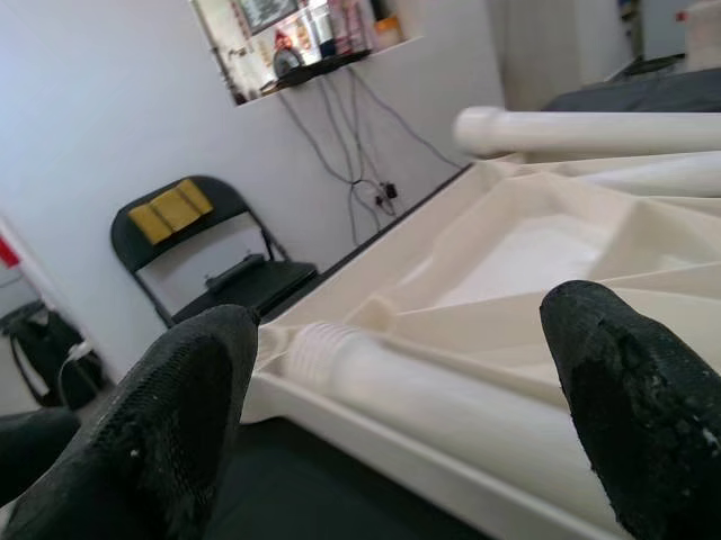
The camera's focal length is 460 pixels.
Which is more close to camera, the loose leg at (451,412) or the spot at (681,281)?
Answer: The loose leg at (451,412) is closest.
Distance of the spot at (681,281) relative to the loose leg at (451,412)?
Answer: It's about 13.8cm.
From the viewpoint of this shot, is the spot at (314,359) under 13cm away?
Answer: No.
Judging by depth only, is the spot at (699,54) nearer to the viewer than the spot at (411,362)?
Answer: No.
